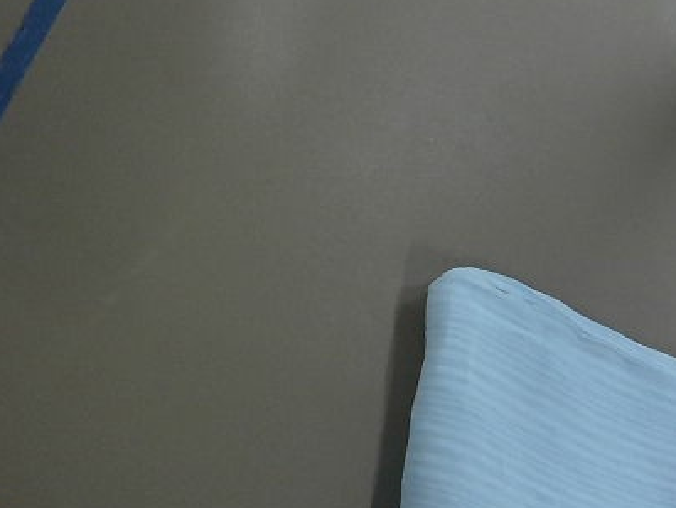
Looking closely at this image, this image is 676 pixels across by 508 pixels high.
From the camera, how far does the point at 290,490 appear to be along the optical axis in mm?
290

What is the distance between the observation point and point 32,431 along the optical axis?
0.26m

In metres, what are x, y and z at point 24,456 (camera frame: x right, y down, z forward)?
(-0.100, 0.065, 0.252)

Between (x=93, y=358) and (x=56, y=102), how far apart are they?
3.77 inches

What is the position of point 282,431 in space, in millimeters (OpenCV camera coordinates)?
(-21, 66, 294)

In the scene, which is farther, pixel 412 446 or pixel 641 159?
pixel 641 159

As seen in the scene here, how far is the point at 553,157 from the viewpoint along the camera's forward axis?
0.40m

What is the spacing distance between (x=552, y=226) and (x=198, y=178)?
0.18 meters

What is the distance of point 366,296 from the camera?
0.33 m

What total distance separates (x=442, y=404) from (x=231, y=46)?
172mm

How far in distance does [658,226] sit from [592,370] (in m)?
0.10

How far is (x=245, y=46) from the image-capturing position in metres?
0.33

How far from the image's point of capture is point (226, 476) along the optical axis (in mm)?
280

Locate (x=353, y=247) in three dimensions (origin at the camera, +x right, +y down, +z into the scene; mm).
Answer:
(6, -3, 330)

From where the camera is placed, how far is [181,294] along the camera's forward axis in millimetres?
290

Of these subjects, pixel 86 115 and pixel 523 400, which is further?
pixel 523 400

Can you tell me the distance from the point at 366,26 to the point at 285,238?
116mm

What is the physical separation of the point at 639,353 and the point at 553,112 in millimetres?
128

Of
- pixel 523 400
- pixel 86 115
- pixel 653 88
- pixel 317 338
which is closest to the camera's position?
pixel 86 115

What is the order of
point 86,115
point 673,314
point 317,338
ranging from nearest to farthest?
point 86,115 < point 317,338 < point 673,314

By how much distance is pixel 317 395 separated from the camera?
305 millimetres

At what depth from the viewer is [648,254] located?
41.0 cm

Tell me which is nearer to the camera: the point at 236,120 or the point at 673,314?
the point at 236,120
